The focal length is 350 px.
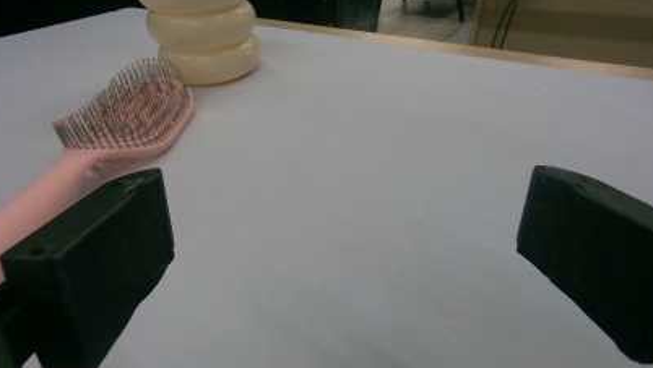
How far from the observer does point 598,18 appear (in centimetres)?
118.8

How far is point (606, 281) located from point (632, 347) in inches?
0.46

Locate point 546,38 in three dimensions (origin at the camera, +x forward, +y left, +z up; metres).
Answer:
(1.290, -0.797, 0.530)

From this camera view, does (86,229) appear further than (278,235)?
No

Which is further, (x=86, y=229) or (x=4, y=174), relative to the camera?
(x=4, y=174)

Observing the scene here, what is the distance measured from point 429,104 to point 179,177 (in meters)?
0.206

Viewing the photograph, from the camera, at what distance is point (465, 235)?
0.593 feet

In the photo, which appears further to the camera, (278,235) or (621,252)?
(278,235)

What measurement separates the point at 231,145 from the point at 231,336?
0.151m

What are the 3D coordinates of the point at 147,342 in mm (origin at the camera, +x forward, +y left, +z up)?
(140, 72, -64)

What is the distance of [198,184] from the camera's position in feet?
0.728

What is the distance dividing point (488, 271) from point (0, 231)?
244 millimetres

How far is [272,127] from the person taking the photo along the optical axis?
0.908 feet

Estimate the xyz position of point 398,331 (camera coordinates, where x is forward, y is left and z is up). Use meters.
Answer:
(0.141, -0.029, -0.059)

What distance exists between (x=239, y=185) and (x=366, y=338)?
0.122m

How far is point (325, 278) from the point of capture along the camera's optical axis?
0.163 m

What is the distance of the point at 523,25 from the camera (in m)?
1.307

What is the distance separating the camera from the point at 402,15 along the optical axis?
326.1 centimetres

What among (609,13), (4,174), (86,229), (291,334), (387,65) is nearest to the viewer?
(86,229)

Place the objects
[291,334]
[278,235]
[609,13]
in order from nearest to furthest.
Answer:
[291,334]
[278,235]
[609,13]

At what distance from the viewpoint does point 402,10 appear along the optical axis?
3.407 meters

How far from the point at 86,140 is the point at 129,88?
0.070 m

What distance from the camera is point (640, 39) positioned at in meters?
1.162
